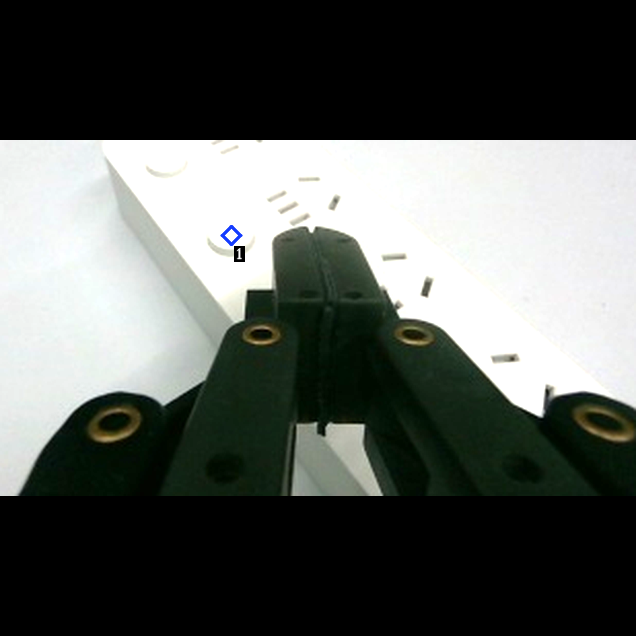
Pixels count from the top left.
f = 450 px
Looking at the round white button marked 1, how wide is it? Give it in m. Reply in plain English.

About 0.014 meters.

